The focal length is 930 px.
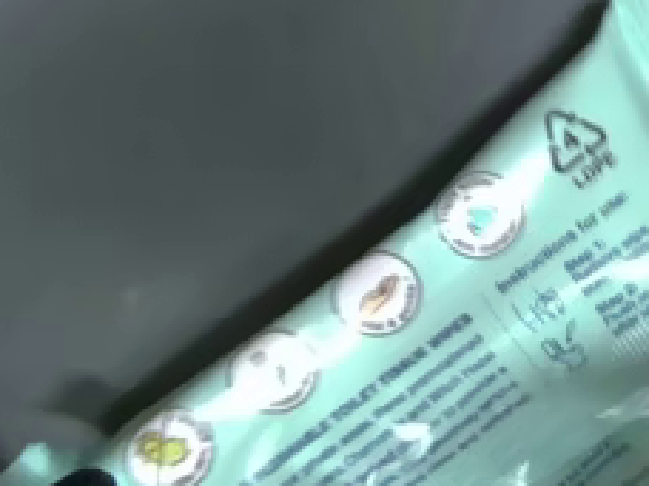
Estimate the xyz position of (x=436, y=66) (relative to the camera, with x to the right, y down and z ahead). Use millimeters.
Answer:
(20, -31, 159)

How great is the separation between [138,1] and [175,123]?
0.071ft

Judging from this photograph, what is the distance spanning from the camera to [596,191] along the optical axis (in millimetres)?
135

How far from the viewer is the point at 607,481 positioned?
136mm

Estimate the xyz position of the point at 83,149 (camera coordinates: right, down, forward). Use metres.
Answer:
(-0.039, -0.016, 0.167)

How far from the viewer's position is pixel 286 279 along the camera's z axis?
0.537 ft

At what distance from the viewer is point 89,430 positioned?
169mm

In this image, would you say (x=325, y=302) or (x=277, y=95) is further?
(x=277, y=95)

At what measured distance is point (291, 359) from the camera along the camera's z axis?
14.2 centimetres

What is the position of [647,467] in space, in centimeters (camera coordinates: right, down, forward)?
(4.9, 3.4, 13.5)

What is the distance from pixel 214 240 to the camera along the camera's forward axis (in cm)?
16.5

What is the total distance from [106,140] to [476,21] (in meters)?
0.066

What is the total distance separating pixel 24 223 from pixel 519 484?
0.093m

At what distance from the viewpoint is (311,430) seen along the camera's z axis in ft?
0.465

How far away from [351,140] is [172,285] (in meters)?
0.039

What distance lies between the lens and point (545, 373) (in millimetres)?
136

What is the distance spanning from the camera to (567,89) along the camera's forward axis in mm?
138

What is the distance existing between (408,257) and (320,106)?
0.037 metres

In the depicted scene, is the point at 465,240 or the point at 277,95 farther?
the point at 277,95

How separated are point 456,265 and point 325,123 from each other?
0.128ft
